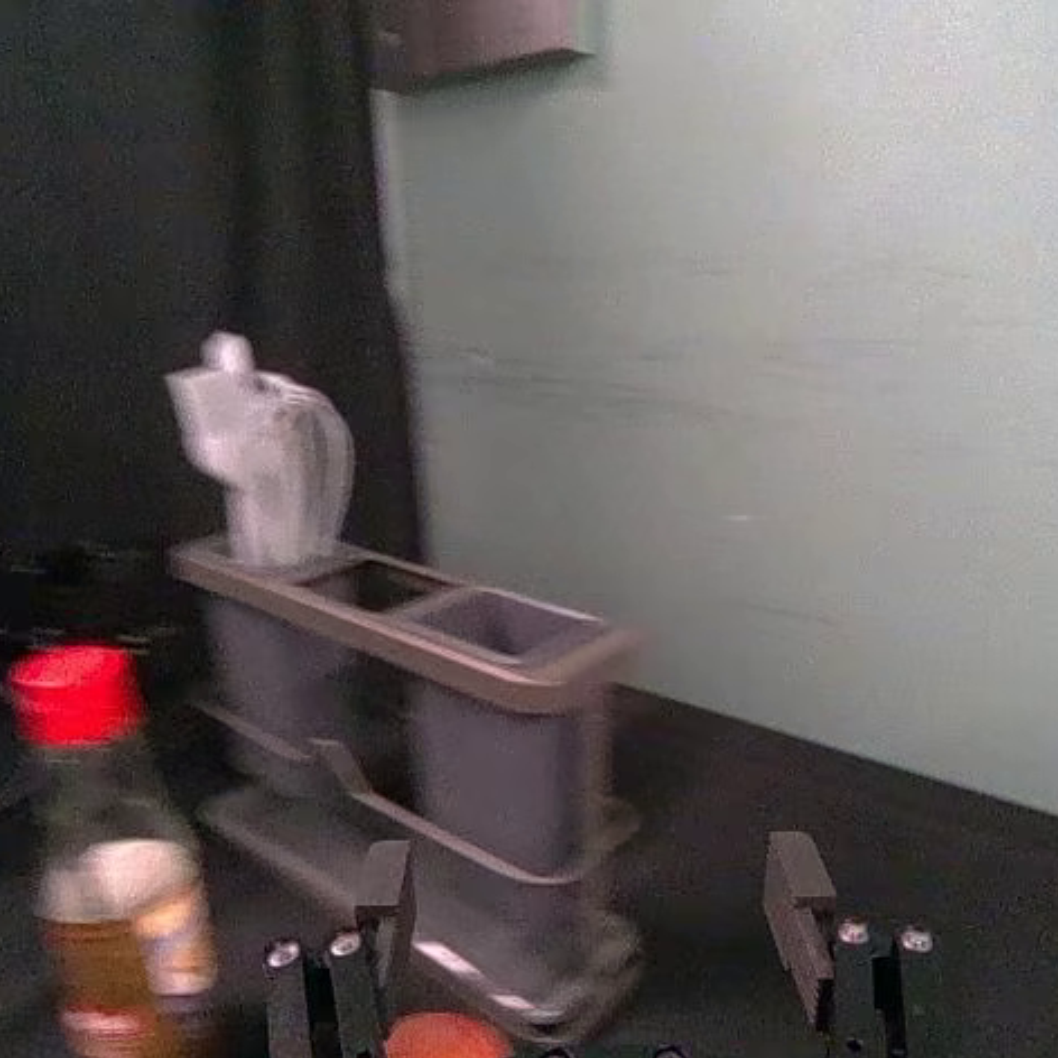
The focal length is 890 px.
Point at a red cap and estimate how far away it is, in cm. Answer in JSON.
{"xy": [75, 693], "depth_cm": 27.4}
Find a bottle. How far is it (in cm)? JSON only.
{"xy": [119, 879], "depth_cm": 29.4}
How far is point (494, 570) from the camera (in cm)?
108.8
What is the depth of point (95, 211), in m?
0.852
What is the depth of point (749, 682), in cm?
92.1
